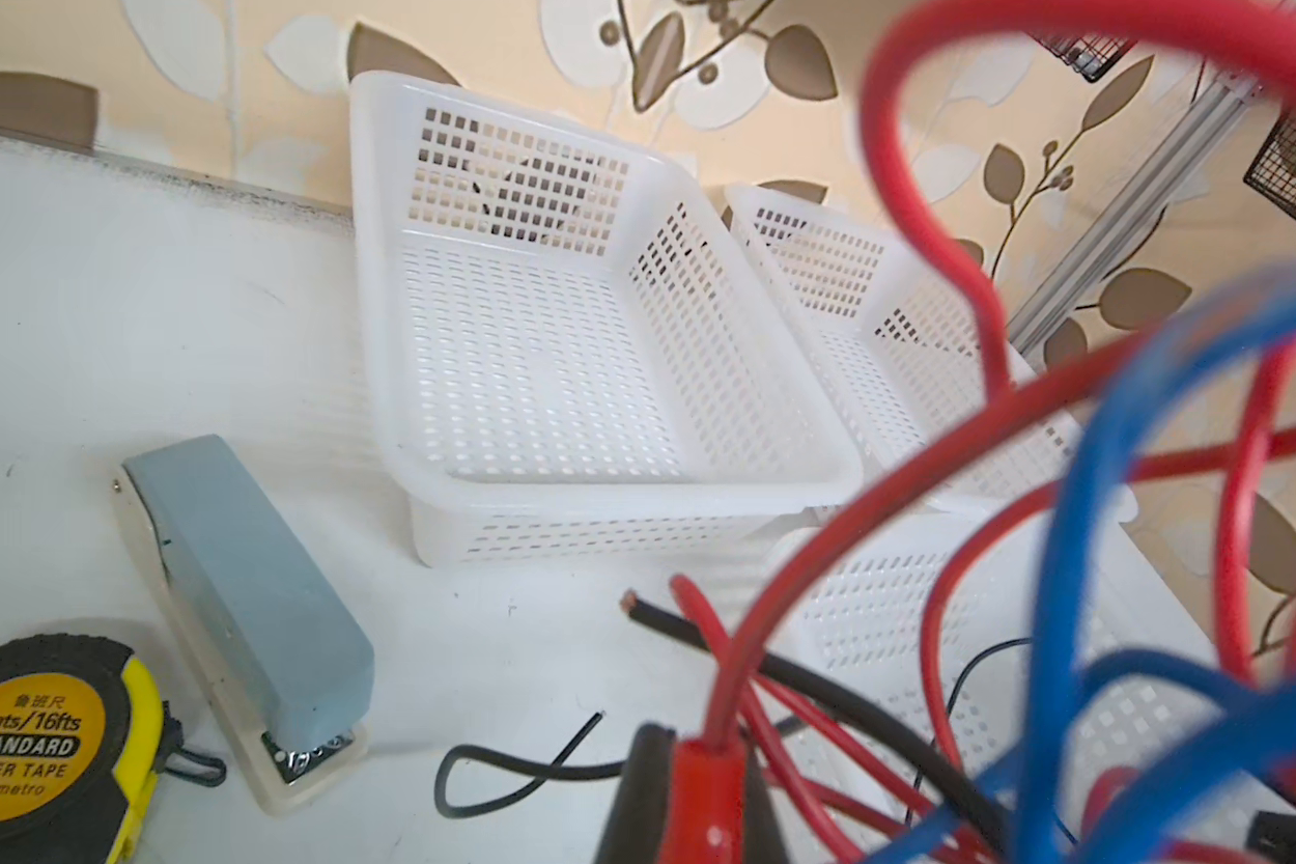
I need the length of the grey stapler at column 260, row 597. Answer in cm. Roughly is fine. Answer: 14
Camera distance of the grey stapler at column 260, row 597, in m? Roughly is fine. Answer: 0.25
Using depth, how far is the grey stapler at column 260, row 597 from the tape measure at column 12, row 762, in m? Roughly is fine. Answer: 0.07
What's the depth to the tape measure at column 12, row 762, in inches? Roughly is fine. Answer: 8
